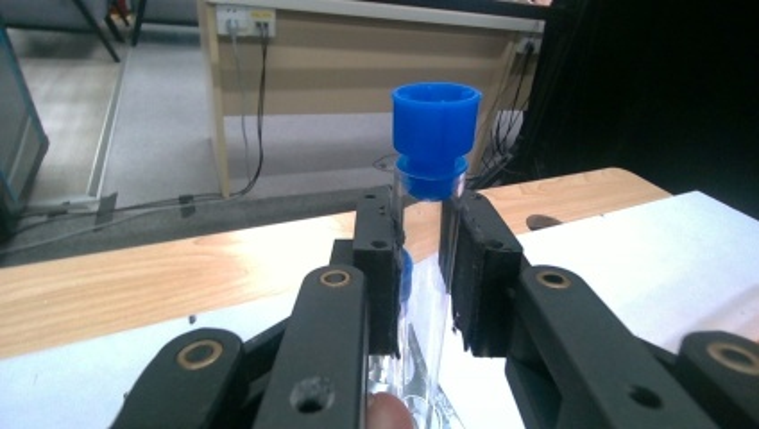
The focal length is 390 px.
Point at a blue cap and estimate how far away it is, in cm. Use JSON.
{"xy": [428, 152], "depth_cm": 7.8}
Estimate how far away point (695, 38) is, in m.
1.008
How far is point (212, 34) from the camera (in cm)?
117.7
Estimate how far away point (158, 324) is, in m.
0.231
